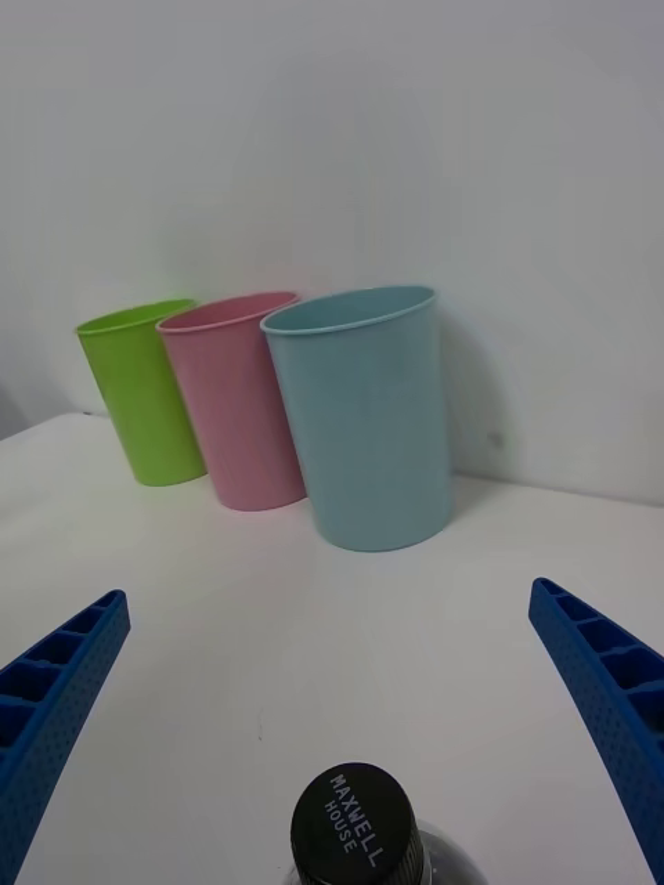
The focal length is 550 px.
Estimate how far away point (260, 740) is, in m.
0.356
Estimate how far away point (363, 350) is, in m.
0.436
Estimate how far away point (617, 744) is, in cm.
9.4
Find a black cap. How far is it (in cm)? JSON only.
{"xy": [354, 826], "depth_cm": 12.4}
